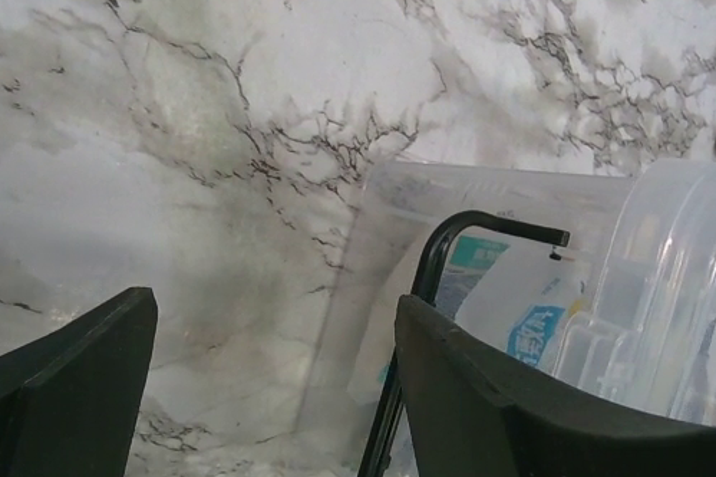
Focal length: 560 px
From the end effector fingertips to the box near [677, 275] it is 10.4 centimetres.
